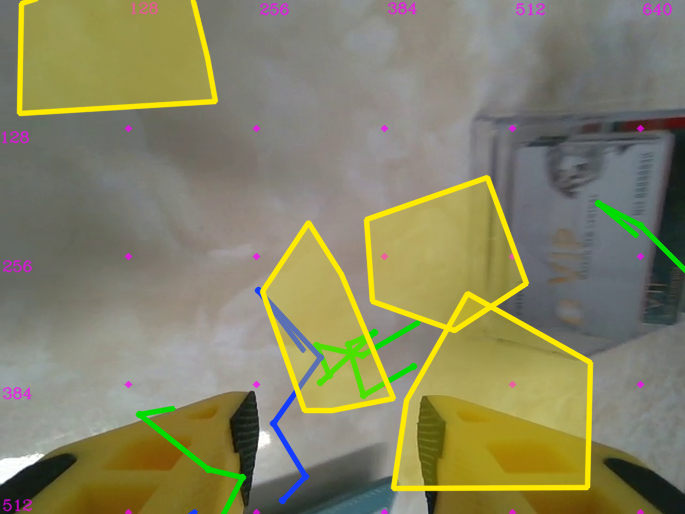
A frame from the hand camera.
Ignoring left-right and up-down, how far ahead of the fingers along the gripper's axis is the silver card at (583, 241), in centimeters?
Approx. 10.1 centimeters.

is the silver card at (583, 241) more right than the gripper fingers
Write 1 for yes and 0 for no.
1

